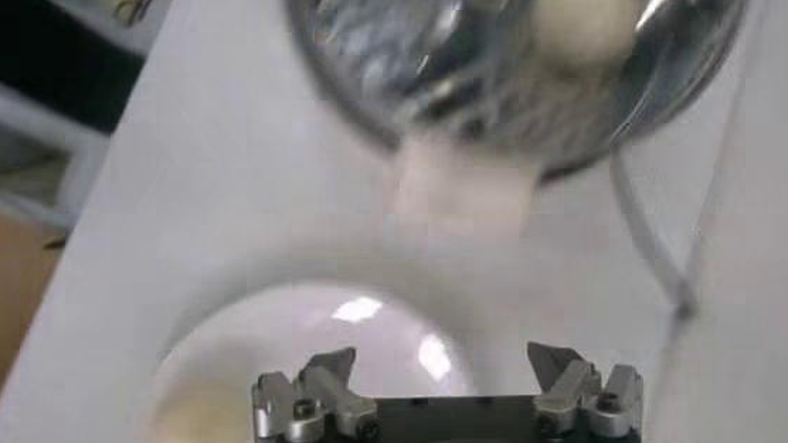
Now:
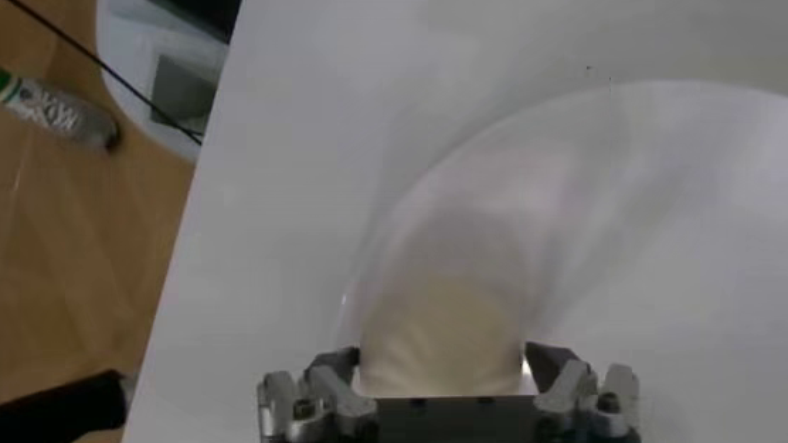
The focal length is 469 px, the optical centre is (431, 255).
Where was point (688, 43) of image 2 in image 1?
[357, 254]
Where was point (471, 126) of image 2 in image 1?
[235, 289]
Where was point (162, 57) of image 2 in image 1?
out of view
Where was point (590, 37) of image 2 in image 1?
[306, 245]
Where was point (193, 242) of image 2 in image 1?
[35, 351]
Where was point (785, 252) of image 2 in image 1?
[393, 368]
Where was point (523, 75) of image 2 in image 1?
[268, 263]
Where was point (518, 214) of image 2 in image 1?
[256, 344]
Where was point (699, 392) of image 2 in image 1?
hidden
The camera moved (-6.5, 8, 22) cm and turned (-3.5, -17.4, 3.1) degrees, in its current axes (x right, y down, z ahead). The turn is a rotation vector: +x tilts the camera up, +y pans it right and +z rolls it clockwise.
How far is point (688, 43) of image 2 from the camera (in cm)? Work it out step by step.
Match in image 1: (357, 254)
Lens distortion: small
With the camera's turn undone = (357, 254) rotated by (3.5, 17.4, -3.1) degrees = (500, 225)
Shift in x = 500 - 688 = -188 px
Pixels from centre = 500 - 431 = 69 px
Depth = (focal length * move right - pixels from centre * move ahead) / shift = (469 * (-6.5) - 69 * 22) / (-188) = (-3048.5 - 1518) / (-188) = -4566.5 / (-188) = 24.3 cm
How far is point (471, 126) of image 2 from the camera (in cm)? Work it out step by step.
Match in image 1: (235, 289)
Lens distortion: small
With the camera's turn undone = (235, 289) rotated by (3.5, 17.4, -3.1) degrees = (389, 265)
Shift in y = 265 - 126 = 139 px
Pixels from centre = 265 - 255 = 10 px
Depth = (focal length * move down - pixels from centre * move ahead) / shift = (469 * 8 - 10 * 22) / 139 = (3752 - 220) / 139 = 3532 / 139 = 25.4 cm
